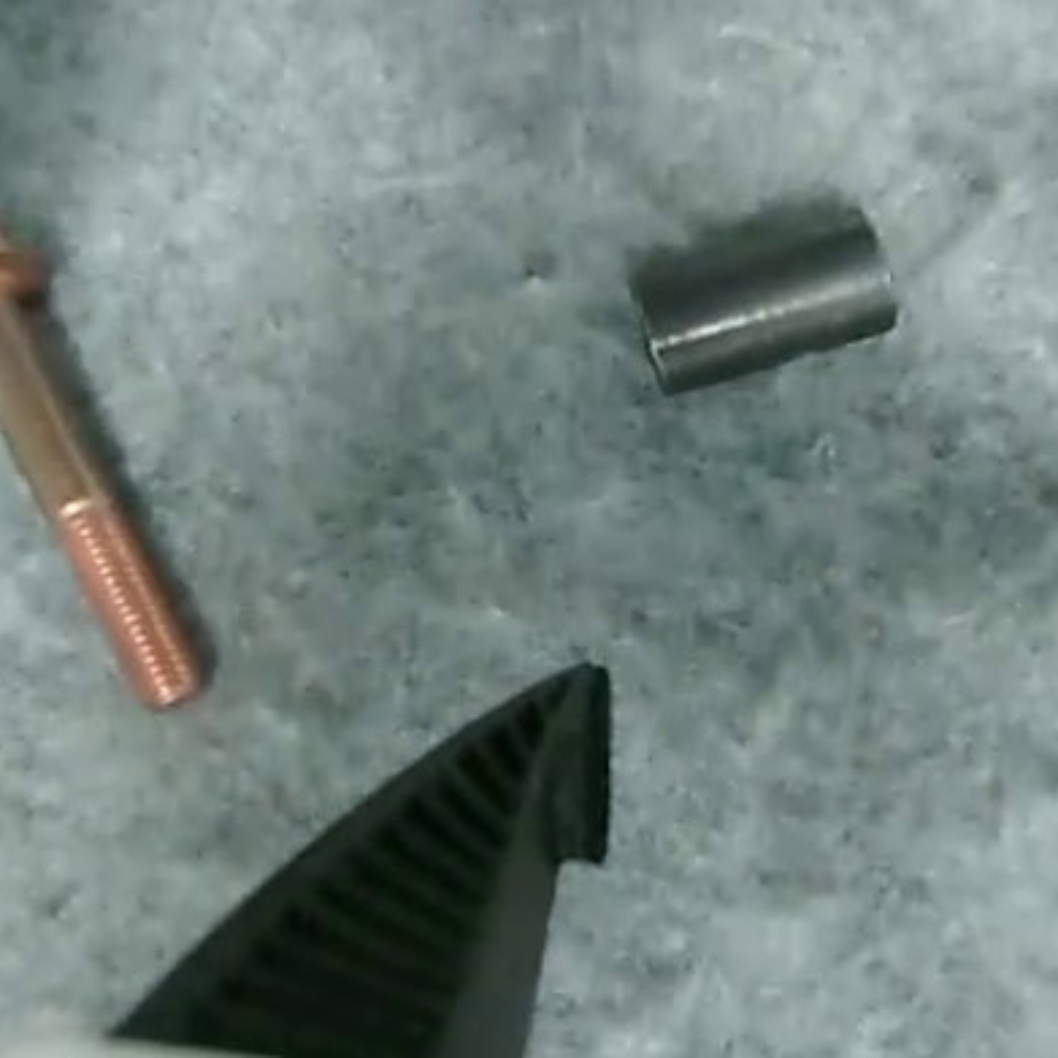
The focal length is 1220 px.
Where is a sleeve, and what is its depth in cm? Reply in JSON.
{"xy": [764, 296], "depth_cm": 16.2}
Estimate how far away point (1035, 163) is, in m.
0.176
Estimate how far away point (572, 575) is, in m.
0.165
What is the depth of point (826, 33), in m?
0.181
